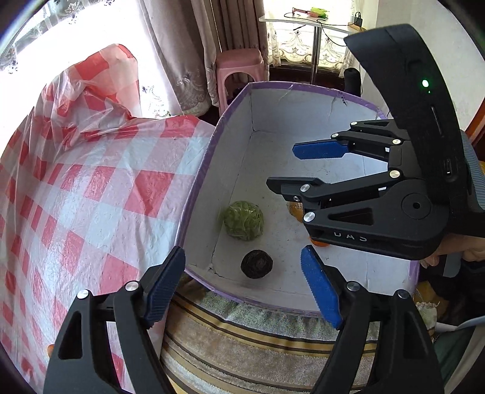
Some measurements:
1. Need depth of the dark brown fruit at pixel x=256, y=264 from the camera. Measure in cm.
about 23.4 centimetres
2. Does the striped cushion or the red-and-white checked plastic cloth sit farther from the camera?
the red-and-white checked plastic cloth
3. Grasp planning: width of the dark brown fruit at pixel x=256, y=264 (cm)?
about 4.1 centimetres
4. Is it the green wrapped fruit at pixel x=243, y=220 or the pink stool that's farther from the camera?
the pink stool
5. Judging from the image, how far is the dark brown fruit at pixel x=256, y=264 from the green wrapped fruit at pixel x=243, y=220 (cm)?
about 6.1 centimetres
